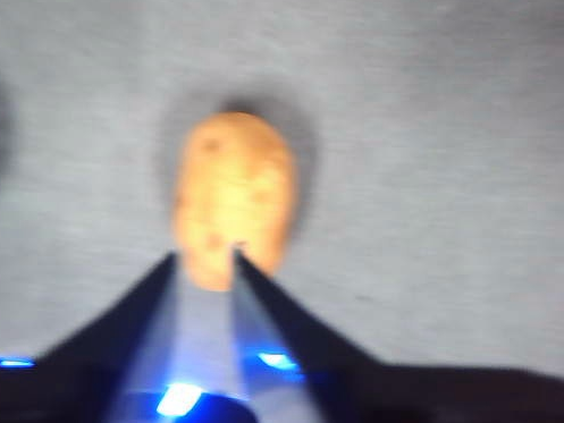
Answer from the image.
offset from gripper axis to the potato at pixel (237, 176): Right by 1.4 centimetres, down by 2.5 centimetres.
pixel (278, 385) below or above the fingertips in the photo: Below.
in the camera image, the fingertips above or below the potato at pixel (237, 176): Below.
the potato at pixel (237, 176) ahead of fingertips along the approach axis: 11.9 centimetres.
